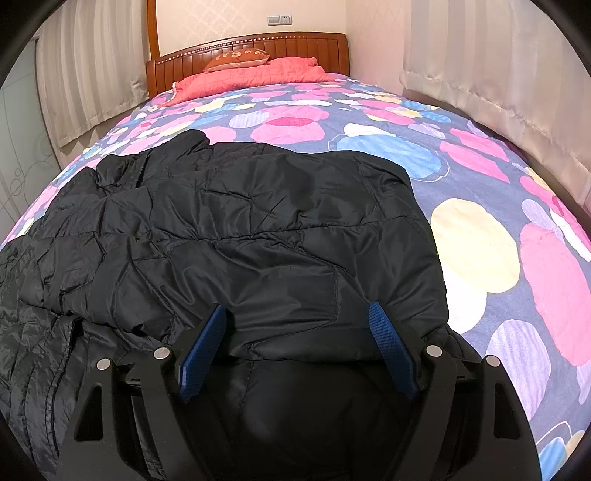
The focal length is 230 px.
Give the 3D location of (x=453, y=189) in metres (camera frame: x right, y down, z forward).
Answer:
(0.170, -0.064, 0.203)

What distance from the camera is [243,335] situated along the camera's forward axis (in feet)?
0.35

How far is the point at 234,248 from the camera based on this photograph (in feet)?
0.43

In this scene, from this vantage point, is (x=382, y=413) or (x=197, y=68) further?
(x=197, y=68)

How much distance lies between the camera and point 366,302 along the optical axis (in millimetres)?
114

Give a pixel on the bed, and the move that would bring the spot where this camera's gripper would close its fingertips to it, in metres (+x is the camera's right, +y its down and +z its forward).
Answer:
[480, 222], offset (0.173, -0.061, 0.037)

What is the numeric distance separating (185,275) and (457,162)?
35.3cm

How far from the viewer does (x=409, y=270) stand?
0.12 meters

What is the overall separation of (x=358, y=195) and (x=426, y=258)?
6.2 cm

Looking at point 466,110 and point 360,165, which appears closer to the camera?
point 360,165

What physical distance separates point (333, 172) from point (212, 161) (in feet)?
0.42

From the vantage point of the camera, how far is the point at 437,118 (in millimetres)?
448

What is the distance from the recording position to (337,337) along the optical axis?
10.3 centimetres

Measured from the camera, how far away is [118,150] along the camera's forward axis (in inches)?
16.56

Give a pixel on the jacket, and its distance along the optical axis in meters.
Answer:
[240,229], 0.139 meters

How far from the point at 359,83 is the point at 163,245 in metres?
1.29

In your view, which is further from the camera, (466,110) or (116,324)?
(466,110)

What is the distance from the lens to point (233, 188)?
15.5cm

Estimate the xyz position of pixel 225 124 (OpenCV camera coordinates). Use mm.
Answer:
(-148, -245, 387)
